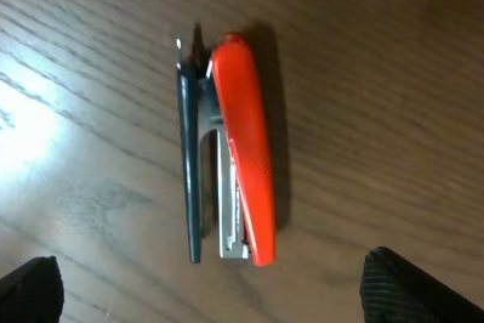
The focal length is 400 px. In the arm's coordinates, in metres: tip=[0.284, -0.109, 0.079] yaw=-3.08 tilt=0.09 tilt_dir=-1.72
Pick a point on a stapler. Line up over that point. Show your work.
Stapler: at (239, 149)
Where the gripper would land: (203, 162)
Error right in the picture ≈ 0.015 m
Error up in the picture ≈ 0.008 m
Picture right, in the arm's axes = (cos(yaw), sin(yaw)) = (cos(-3.08), sin(-3.08)) = (-0.998, -0.062)
Picture up, in the arm's axes = (-sin(yaw), cos(yaw)) = (0.062, -0.998)
Move = error right · picture right + error up · picture up = 0.015 · (-0.998, -0.062) + 0.008 · (0.062, -0.998) = (-0.014, -0.009) m
New position = tip + move = (0.284, -0.109) + (-0.014, -0.009) = (0.270, -0.118) m
Distance to move = √((-0.014)² + (-0.009)²) = 0.017 m
Lined up before moving (within 0.02 m)? 0.017 < 0.02, so yes
